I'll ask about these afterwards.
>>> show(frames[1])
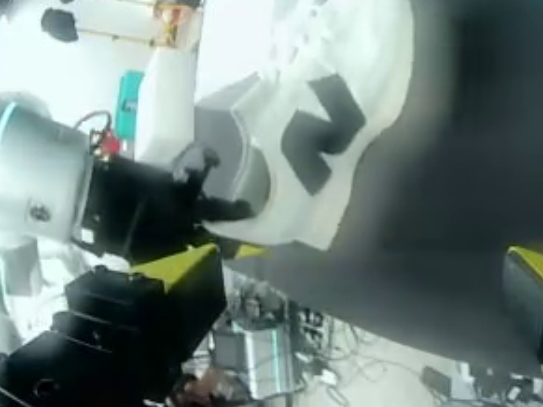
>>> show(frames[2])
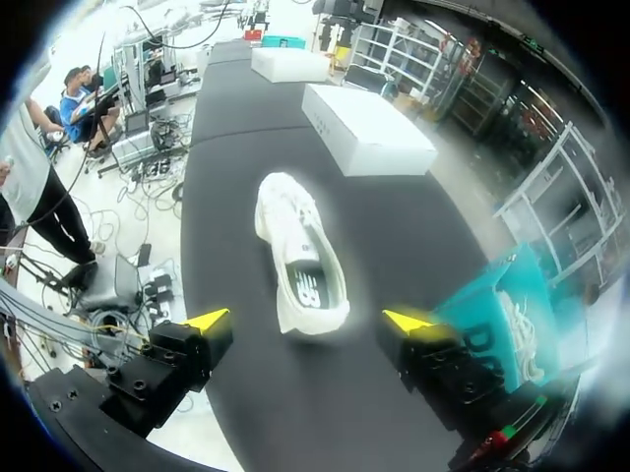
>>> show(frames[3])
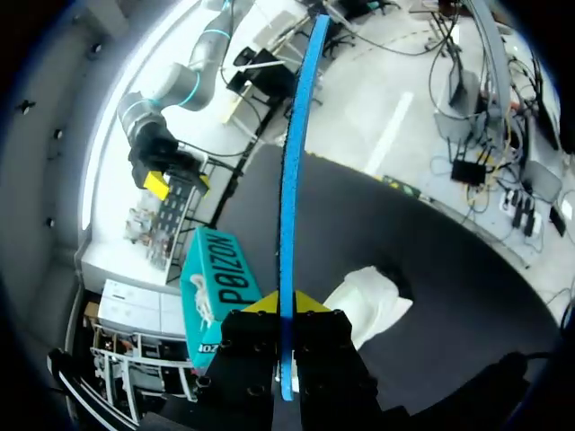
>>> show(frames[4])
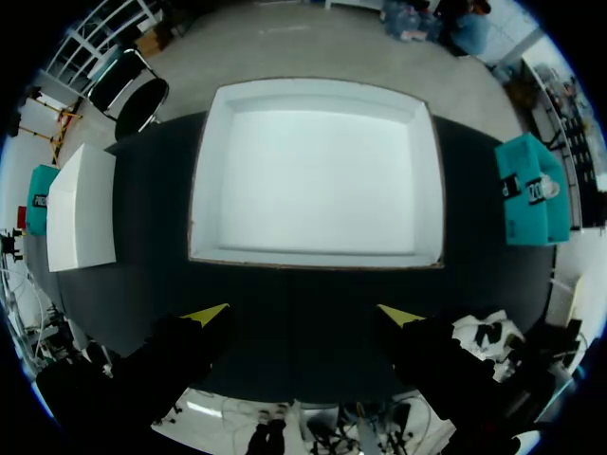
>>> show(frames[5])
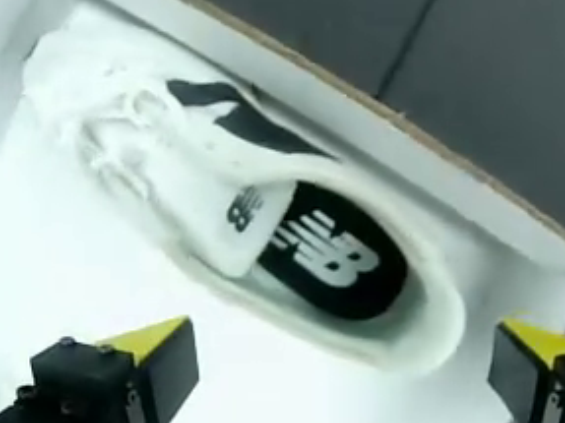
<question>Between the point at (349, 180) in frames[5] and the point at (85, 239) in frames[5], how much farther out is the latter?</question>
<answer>by 9.2 cm</answer>
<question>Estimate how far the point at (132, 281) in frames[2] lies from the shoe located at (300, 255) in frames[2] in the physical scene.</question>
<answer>Just about 104.3 cm.</answer>
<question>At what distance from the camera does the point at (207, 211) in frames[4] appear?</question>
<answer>That's 29.4 cm.</answer>
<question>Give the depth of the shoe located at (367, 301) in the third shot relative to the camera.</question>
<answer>The depth is 18.6 cm.</answer>
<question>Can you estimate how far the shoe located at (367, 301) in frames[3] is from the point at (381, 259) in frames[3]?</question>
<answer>That's roughly 11.5 cm.</answer>
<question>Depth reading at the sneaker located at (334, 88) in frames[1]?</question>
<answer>About 31.7 cm.</answer>
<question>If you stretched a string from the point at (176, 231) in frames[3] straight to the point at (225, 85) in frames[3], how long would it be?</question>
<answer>~236.0 cm</answer>
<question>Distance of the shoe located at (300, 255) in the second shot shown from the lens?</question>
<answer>Looks like 25.9 cm.</answer>
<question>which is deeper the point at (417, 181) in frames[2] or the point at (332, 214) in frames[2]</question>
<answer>The point at (417, 181) in frames[2] is the more distant one.</answer>
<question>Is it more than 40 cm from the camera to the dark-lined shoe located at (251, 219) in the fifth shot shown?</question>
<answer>no</answer>
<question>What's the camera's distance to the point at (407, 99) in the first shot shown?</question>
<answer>I'd estimate 43.1 cm.</answer>
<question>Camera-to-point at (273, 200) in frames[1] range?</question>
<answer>Somewhere near 35.6 cm.</answer>
